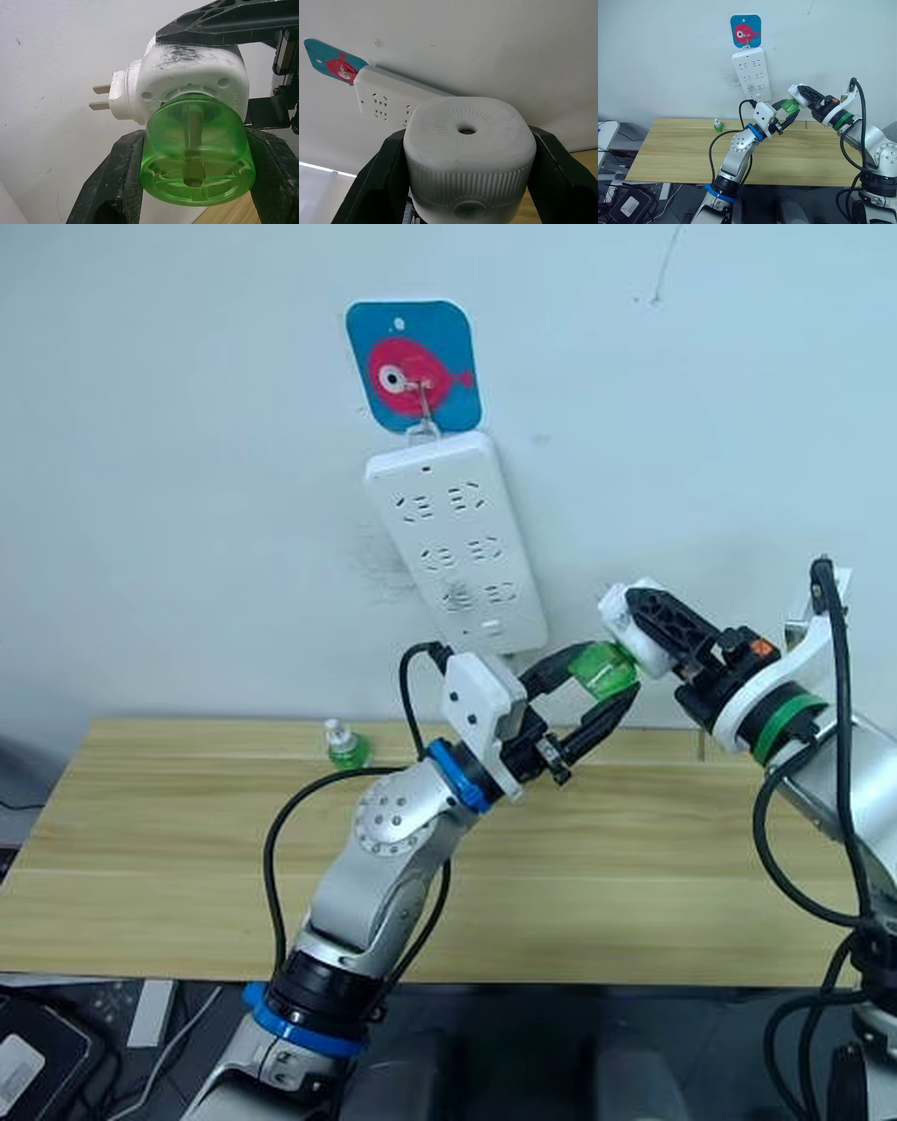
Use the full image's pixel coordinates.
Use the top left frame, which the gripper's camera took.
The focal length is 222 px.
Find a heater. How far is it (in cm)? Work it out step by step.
Pixel: (189, 74)
Endpoints: (165, 43), (177, 204)
Size in the image = √((177 − 165)² + (204 − 43)²) = 161 px
Physical size ≈ 6.7 cm
Distance = focal length × physical size ÷ size in the image = 222 × 6.7 ÷ 161 = 9.2 cm
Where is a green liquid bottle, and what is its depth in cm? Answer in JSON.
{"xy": [195, 148], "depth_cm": 7.5}
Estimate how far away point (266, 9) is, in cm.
8.8
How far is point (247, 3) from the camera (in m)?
0.09
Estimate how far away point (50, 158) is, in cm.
19.0
